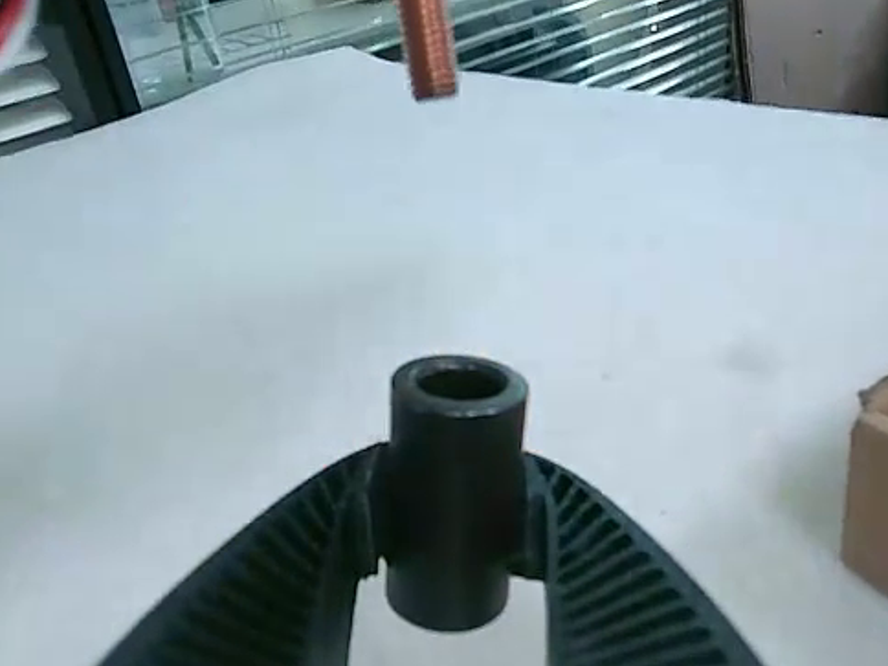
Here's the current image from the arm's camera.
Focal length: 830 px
Could you tell me the width of the sleeve? Answer in millimeters.
19
What's your best estimate of how long the sleeve is? Answer in millimeters.
39
I'd like the distance from the camera to the sleeve. Answer in millimeters.
109
